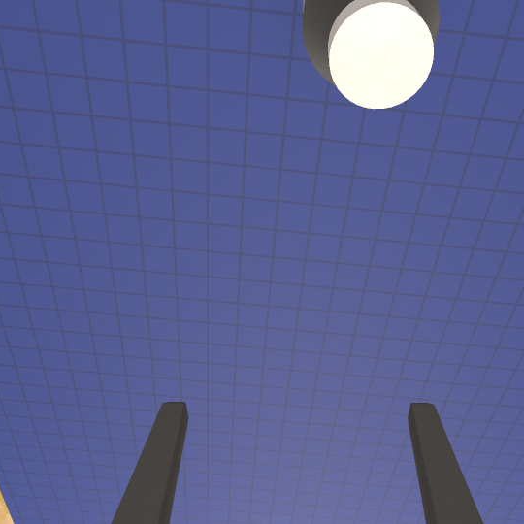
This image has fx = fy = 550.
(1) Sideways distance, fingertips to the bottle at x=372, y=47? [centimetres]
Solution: Right by 2 cm
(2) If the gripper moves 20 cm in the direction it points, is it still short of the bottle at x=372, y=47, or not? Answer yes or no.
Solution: No
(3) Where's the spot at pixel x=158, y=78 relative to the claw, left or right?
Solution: Left
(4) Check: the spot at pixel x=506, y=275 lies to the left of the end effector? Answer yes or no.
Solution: No
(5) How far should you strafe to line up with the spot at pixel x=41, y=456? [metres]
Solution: Left by 0.23 m
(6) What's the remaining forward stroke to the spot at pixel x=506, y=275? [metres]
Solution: 0.20 m
